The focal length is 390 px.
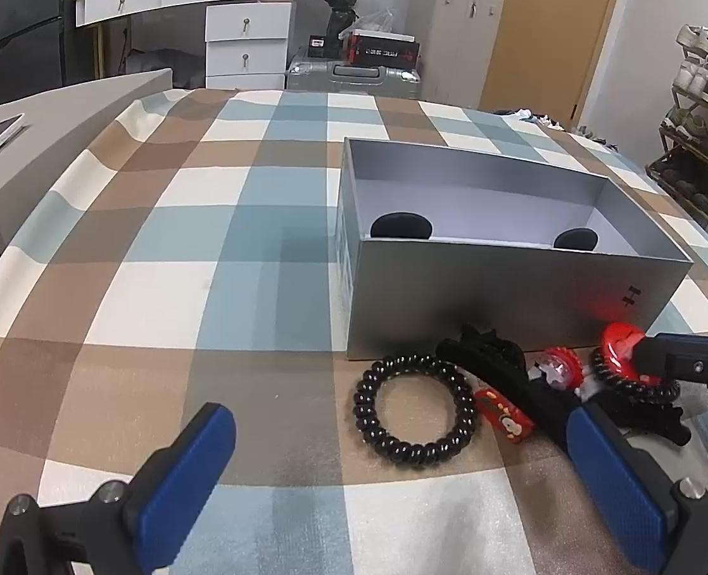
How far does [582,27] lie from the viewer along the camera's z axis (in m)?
1.60

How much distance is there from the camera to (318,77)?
1214mm

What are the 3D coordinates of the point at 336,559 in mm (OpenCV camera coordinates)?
(-9, 90, 107)

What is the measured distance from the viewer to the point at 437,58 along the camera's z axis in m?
1.34

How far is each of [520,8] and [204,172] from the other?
84.57 inches

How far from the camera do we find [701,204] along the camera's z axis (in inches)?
41.01

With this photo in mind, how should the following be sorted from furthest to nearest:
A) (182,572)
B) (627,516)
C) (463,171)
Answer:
1. (463,171)
2. (182,572)
3. (627,516)

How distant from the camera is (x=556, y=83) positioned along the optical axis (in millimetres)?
1859

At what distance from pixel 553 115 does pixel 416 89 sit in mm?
1286

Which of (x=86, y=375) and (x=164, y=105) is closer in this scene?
(x=86, y=375)

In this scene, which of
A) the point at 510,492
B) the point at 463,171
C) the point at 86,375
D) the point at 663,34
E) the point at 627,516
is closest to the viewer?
the point at 627,516

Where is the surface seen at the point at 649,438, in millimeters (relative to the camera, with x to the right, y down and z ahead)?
(146, 76, 143)

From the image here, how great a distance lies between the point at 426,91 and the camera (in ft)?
4.71

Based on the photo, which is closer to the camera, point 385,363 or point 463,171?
point 385,363

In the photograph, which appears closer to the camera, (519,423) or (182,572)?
(182,572)

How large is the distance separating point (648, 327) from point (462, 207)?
14.0 centimetres

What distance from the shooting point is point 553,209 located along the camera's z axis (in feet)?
0.78

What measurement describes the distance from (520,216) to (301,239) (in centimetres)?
14.4

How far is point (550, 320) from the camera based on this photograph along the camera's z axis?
0.550 ft

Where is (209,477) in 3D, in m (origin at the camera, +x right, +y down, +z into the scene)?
(-0.039, 0.049, 0.089)

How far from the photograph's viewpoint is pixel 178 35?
1510 mm

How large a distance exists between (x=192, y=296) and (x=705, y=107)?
1.90m

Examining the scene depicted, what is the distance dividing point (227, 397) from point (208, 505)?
1.87 inches
